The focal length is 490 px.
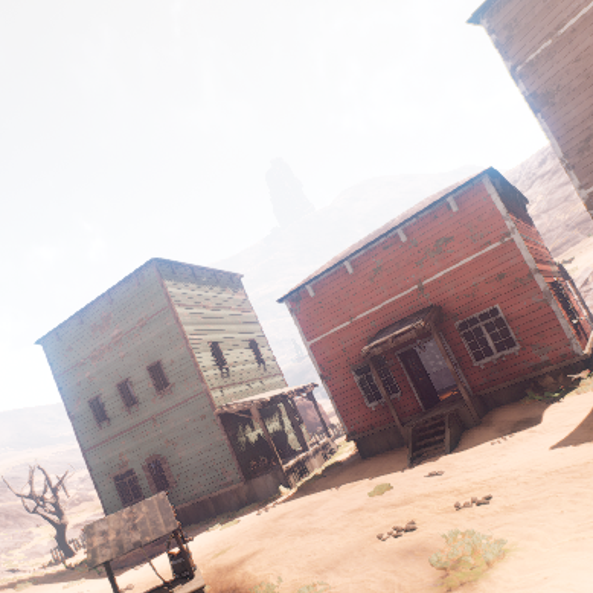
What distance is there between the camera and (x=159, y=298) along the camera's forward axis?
20691 mm

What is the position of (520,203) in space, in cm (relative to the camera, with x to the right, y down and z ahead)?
(900, -357, 2255)

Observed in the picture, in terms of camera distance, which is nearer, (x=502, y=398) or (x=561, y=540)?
(x=561, y=540)

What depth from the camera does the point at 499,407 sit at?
16240 mm

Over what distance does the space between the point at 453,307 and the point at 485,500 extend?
9283 millimetres

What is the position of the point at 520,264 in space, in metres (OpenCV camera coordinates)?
(6.57, -0.79, 16.14)

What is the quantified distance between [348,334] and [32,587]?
50.1ft

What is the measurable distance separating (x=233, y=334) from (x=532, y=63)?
1526 cm

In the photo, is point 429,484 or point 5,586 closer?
point 429,484

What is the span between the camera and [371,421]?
1844 cm

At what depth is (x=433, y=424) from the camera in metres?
15.4

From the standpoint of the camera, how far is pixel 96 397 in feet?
71.4

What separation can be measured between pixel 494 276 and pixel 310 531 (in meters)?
9.95

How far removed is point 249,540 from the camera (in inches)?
490

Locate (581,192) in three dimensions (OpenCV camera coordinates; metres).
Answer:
(7.59, -2.63, 15.19)

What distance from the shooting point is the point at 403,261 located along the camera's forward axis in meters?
17.8

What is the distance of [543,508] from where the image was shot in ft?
24.1

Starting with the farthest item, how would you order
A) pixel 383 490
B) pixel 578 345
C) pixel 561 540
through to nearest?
pixel 578 345 > pixel 383 490 > pixel 561 540

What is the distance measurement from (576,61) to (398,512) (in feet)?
41.3

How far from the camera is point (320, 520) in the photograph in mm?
11577

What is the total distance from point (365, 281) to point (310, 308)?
2441 mm

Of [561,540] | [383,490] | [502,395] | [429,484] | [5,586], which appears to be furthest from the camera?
[5,586]

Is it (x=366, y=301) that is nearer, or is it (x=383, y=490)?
(x=383, y=490)
